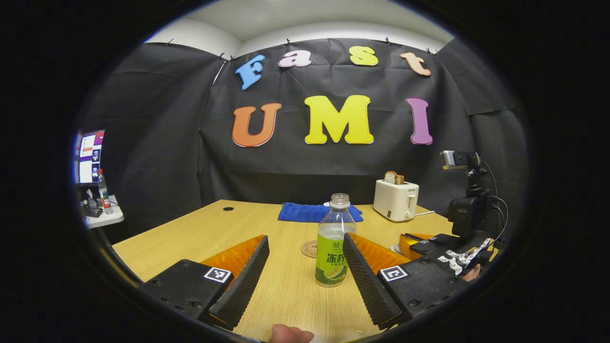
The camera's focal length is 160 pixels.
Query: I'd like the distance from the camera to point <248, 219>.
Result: Roughly 52.5 centimeters
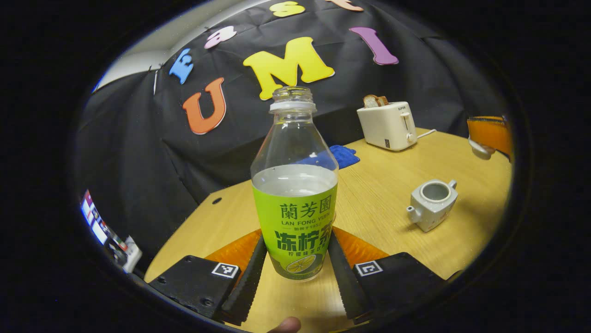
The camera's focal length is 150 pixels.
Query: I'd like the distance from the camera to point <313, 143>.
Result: Roughly 9.1 centimeters
